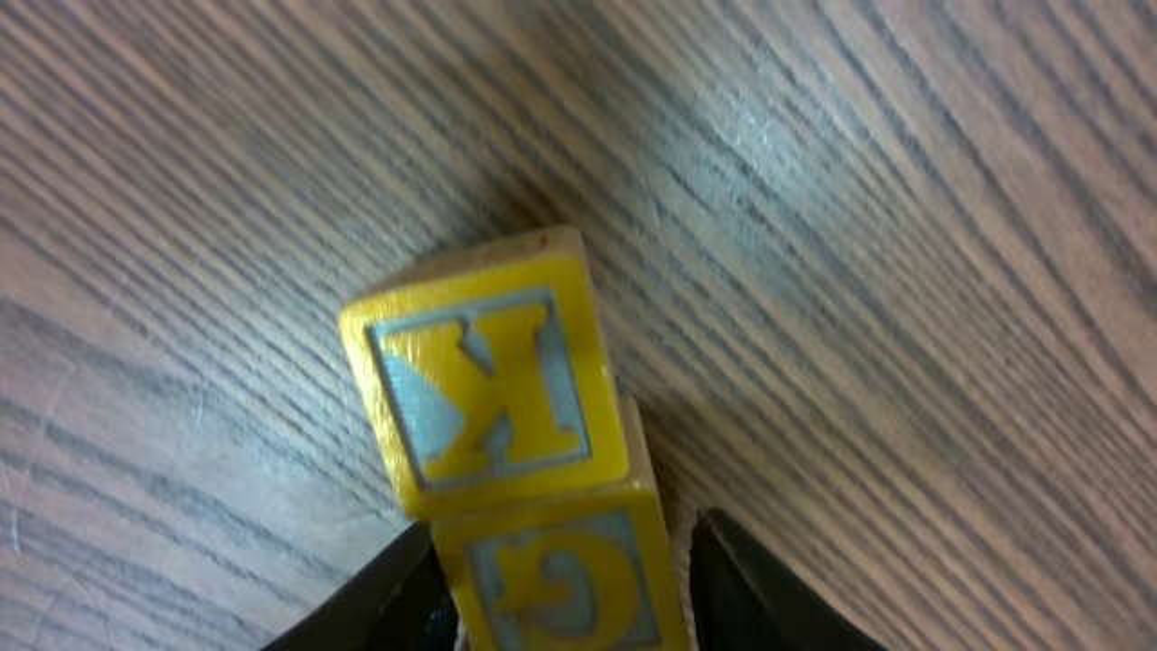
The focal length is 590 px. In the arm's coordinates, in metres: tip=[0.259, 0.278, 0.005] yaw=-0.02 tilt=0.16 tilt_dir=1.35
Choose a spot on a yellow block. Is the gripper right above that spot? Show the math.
Yellow block: pixel (476, 351)
Where the gripper would land: (572, 538)
Gap right in the picture ≈ -0.012 m
Gap up in the picture ≈ 0.038 m
Picture right, in the arm's axes = (cos(yaw), sin(yaw)) = (cos(-0.02), sin(-0.02)) = (1.000, -0.020)
Picture up, in the arm's axes = (-sin(yaw), cos(yaw)) = (0.020, 1.000)
Move = gap right * picture right + gap up * picture up = -0.012 * (1.000, -0.020) + 0.038 * (0.020, 1.000) = (-0.011, 0.038) m
Goal = tip + move = (0.259, 0.278) + (-0.011, 0.038) = (0.248, 0.316) m
Distance to move = sqrt((-0.011)^2 + 0.038^2) = 0.040 m
Lined up (within 0.02 m)? 0.040 >= 0.02, so no
